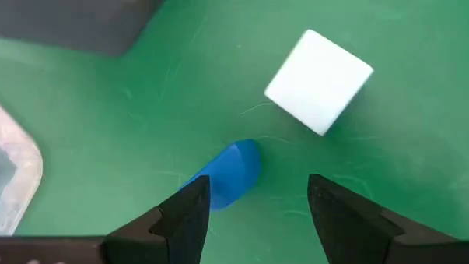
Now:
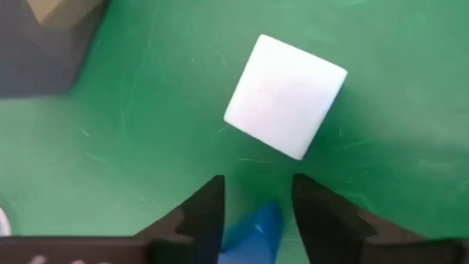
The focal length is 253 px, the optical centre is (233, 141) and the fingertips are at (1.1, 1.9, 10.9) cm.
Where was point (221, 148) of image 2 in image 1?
[248, 123]
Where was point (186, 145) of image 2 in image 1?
[219, 116]
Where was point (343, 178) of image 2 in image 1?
[351, 164]
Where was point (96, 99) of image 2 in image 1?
[145, 66]
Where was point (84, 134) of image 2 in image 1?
[127, 95]
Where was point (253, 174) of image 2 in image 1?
[272, 150]
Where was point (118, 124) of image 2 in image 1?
[161, 89]
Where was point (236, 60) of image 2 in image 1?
[279, 50]
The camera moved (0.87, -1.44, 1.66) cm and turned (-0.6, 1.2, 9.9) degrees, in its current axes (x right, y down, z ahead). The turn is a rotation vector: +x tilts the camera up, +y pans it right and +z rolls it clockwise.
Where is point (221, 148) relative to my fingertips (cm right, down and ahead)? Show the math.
In image 1: (248, 123)
Lens distortion: small
With the camera's turn undone = (248, 123) rotated by (0.6, -1.2, -9.9) degrees = (239, 119)
Disparity in y = 119 - 148 = -29 px
Pixels from centre = 119 - 141 = -22 px
Depth = (focal length · move down - pixels from centre · move ahead) / disparity = (253 · (-1.44) - (-22) · 1.66) / (-29) = (-364.32 - (-36.52)) / (-29) = -327.8 / (-29) = 11.3 cm
Right of the camera = (x - centre x) · depth / focal length = (221 - 233) · 11.3 / 253 = -0.5 cm
Down from the camera = (y - centre y) · depth / focal length = (148 - 141) · 11.3 / 253 = 0.3 cm
From the fingertips = (right, down, depth) - fingertips = (-0.5, 0.3, 11.3) - (1.1, 1.9, 10.9) = (-1.6, -1.6, 0.4) cm
Would the fingertips close on that exact spot? maybe
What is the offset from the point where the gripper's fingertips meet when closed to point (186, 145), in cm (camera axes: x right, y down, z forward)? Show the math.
In image 1: (219, 116)
Lens distortion: small
With the camera's turn undone = (219, 116) rotated by (0.6, -1.2, -9.9) degrees = (209, 117)
Disparity in y = 117 - 145 = -28 px
Pixels from centre = 117 - 141 = -24 px
Depth = (focal length · move down - pixels from centre · move ahead) / disparity = (253 · (-1.44) - (-24) · 1.66) / (-28) = (-364.32 - (-39.84)) / (-28) = -324.48 / (-28) = 11.6 cm
Right of the camera = (x - centre x) · depth / focal length = (186 - 233) · 11.6 / 253 = -2.2 cm
Down from the camera = (y - centre y) · depth / focal length = (145 - 141) · 11.6 / 253 = 0.2 cm
From the fingertips = (right, down, depth) - fingertips = (-2.2, 0.2, 11.6) - (1.1, 1.9, 10.9) = (-3.3, -1.7, 0.7) cm
Would the fingertips close on that exact spot? maybe
